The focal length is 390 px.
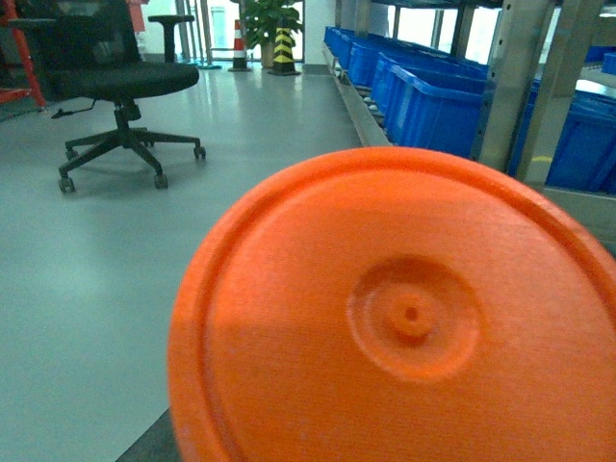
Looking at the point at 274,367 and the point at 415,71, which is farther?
the point at 415,71

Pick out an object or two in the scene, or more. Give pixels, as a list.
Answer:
- potted plant (265,19)

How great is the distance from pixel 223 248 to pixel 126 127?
74.80 inches

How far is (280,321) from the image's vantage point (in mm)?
74

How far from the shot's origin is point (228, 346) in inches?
2.90

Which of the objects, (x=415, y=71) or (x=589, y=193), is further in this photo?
(x=415, y=71)

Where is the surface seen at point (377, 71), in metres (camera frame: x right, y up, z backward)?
(0.219, 0.602, -1.376)

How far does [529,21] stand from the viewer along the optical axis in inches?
24.02

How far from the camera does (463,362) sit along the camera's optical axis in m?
0.072

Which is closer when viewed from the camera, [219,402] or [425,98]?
[219,402]

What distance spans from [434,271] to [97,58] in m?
2.017

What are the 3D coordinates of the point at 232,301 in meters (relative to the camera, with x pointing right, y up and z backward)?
(-0.016, -0.012, -0.077)

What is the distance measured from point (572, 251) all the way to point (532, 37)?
699 millimetres

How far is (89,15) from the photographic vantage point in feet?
5.197

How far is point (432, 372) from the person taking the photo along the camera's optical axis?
0.070m

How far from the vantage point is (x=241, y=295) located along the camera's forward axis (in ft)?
0.253

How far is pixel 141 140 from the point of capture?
1.782 m
